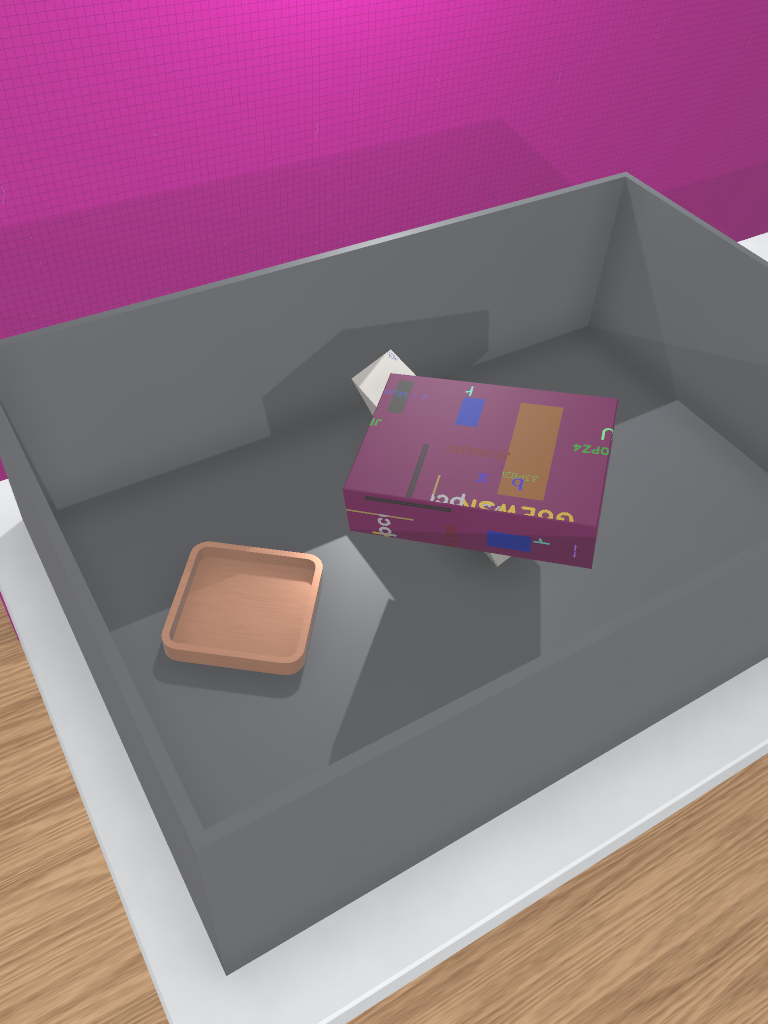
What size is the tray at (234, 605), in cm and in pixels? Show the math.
Physical span: about 10.5 cm
Edge pixels: (174, 598), (314, 616)
Span in pixels = sqrt((314 - 174)^2 + (616 - 598)^2) = 141 px
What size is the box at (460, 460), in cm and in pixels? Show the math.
Physical span: about 16.5 cm
Edge pixels: (361, 445), (605, 484)
Span in pixels = sqrt((605 - 361)^2 + (484 - 445)^2) = 247 px
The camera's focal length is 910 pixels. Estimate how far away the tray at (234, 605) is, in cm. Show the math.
Depth = focal length * physical span / span in pixels = 910 * 10.5 / 141 = 67.8 cm
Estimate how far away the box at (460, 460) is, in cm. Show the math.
Depth = focal length * physical span / span in pixels = 910 * 16.5 / 247 = 60.8 cm
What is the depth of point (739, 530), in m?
0.766
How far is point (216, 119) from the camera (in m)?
1.001
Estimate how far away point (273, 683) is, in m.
0.641
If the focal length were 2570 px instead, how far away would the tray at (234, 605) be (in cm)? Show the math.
Depth = focal length * physical span / span in pixels = 2570 * 10.5 / 141 = 191.4 cm
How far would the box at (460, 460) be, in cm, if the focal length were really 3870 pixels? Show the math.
Depth = focal length * physical span / span in pixels = 3870 * 16.5 / 247 = 258.5 cm
